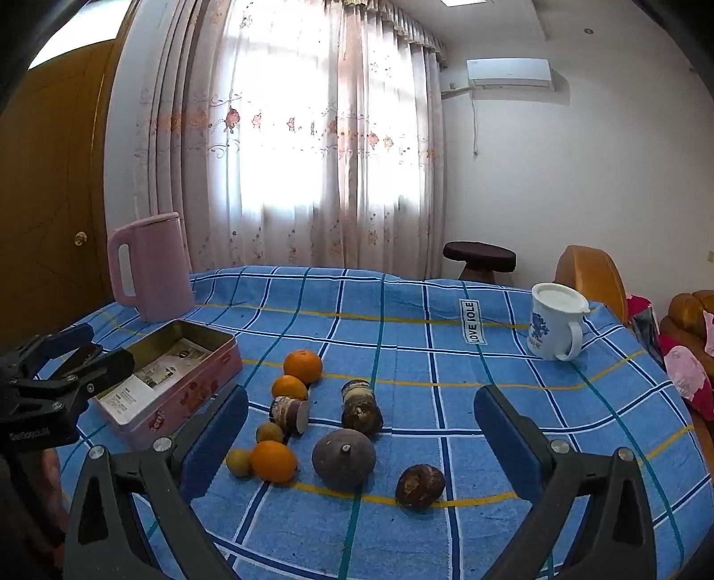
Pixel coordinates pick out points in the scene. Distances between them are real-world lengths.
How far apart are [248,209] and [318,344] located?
101.4 centimetres

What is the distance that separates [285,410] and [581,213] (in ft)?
8.316

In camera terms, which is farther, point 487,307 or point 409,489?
point 487,307

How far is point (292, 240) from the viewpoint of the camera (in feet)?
4.513

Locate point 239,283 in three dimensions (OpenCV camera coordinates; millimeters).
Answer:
(-256, -49, 544)

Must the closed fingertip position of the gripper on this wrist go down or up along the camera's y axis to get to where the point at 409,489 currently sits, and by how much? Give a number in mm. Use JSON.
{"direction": "down", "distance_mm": 101}

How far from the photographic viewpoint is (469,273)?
2023 mm

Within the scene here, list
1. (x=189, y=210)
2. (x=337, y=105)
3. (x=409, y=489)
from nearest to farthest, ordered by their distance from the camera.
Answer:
(x=409, y=489) < (x=189, y=210) < (x=337, y=105)

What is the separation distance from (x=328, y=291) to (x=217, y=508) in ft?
1.329

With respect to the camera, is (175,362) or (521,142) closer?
(175,362)

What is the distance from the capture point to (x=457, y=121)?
80.81 inches

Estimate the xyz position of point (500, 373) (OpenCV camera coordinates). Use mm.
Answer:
(188, 89, 326)

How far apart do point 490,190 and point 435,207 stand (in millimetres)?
553

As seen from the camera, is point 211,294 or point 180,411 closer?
point 180,411

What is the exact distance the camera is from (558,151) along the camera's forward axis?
157.4 cm

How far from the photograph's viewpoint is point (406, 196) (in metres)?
2.032

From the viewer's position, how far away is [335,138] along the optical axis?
4.261ft

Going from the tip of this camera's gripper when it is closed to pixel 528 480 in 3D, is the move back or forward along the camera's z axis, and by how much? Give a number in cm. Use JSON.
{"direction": "back", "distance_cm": 7.2}

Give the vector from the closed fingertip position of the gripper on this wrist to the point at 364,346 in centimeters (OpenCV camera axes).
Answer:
(0.6, 2.1, 26.8)

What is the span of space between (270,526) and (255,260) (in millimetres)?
1258

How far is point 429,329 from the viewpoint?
436mm

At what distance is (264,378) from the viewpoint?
1.055 feet

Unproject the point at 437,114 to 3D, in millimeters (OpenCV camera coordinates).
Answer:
(698, -1735, 1950)

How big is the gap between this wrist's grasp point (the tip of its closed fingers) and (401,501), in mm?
123

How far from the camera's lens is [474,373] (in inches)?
13.04

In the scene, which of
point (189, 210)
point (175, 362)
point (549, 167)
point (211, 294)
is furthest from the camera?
point (549, 167)

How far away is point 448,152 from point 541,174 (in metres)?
0.910
